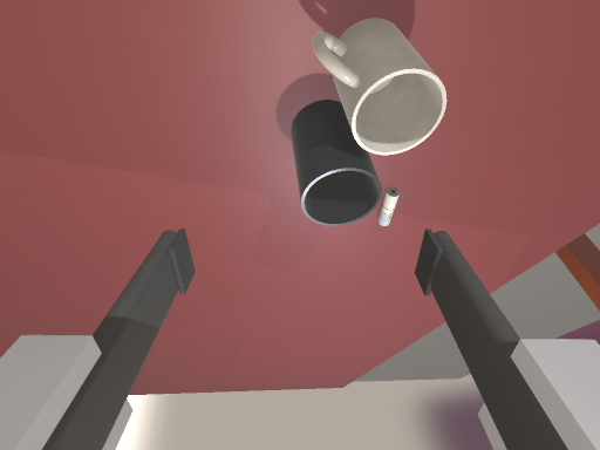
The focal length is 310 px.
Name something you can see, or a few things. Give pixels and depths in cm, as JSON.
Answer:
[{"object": "mug", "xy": [327, 155], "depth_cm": 27.7}, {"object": "battery", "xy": [388, 206], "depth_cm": 45.3}]

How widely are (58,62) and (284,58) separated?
0.20 m

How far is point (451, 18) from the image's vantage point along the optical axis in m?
0.29

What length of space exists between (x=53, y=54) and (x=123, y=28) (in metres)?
0.07

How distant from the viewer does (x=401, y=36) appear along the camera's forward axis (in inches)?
10.16

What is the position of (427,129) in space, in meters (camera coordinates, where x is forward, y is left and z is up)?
(0.260, -0.105, 0.079)

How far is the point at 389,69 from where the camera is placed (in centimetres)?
22.0

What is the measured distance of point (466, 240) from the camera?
1.887ft

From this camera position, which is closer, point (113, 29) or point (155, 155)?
point (113, 29)

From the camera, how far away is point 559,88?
0.35 m

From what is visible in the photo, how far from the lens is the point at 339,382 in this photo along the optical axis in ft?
4.29

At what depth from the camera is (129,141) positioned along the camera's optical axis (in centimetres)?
34.8

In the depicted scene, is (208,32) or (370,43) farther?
(208,32)

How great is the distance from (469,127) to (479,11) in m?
0.13

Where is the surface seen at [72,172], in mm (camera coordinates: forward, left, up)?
(373, 271, 62)

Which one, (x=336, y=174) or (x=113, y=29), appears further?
(x=336, y=174)

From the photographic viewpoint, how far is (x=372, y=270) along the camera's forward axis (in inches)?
24.46

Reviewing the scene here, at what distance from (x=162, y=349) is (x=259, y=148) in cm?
69.6
